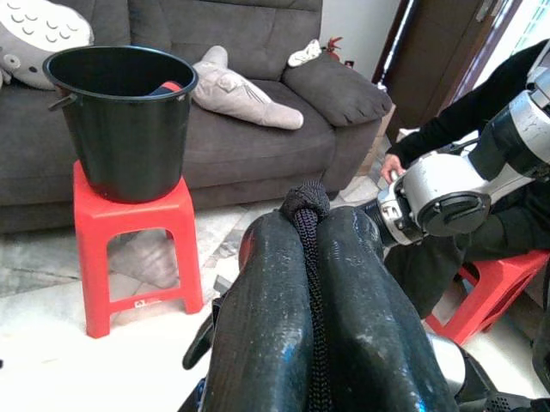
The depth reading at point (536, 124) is 25.9 centimetres.
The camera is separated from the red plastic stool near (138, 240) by 120.8 centimetres.
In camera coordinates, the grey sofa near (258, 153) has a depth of 113.3 centimetres.
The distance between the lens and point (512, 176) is 28.4 centimetres.
